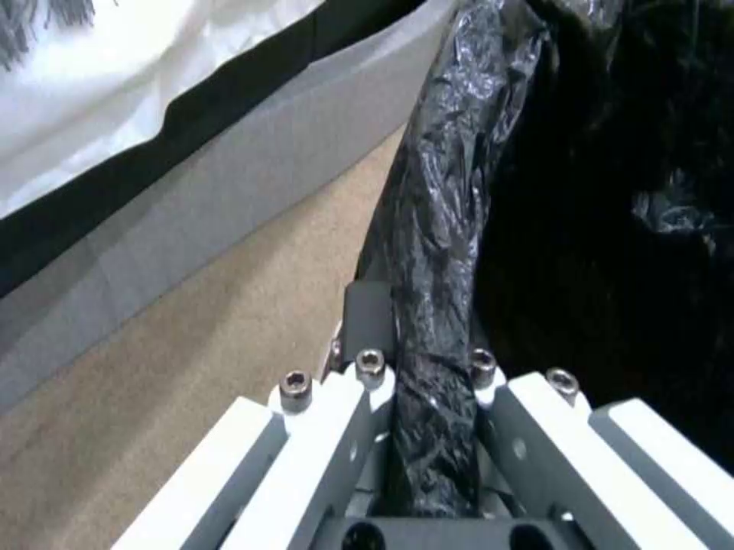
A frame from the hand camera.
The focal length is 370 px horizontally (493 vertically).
Does point (x=615, y=331) lie beyond 30 centimeters of the camera?
Options: No | Yes
=> No
I need to know which of point (x=382, y=68) and point (x=193, y=108) is farther from the camera.
Options: point (x=382, y=68) | point (x=193, y=108)
=> point (x=382, y=68)
farther from camera: point (x=127, y=234) or point (x=573, y=475)?
Options: point (x=127, y=234) | point (x=573, y=475)
=> point (x=127, y=234)
Looking at this photo, what's the depth of point (x=297, y=182)?
Options: 68.8 centimeters | 43.1 centimeters
=> 68.8 centimeters
Could you work out the distance between point (x=382, y=68) and point (x=573, y=475)?
Options: 74.6 centimeters | 34.2 centimeters | 15.7 centimeters | 7.2 centimeters
=> 74.6 centimeters
